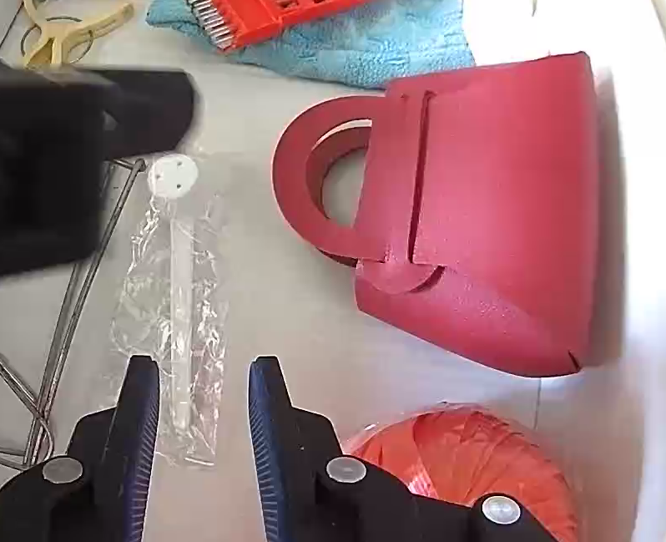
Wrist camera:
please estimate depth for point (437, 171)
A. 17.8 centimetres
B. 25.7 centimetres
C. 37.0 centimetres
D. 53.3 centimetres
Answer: A
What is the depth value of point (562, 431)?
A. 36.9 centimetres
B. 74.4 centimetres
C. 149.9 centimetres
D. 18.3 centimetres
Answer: D
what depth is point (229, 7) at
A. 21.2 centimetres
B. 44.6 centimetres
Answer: A
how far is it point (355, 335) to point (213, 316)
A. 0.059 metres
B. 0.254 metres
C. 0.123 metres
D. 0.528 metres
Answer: A
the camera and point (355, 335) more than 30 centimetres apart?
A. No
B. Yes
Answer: A
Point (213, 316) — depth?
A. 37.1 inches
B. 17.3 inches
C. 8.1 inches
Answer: C
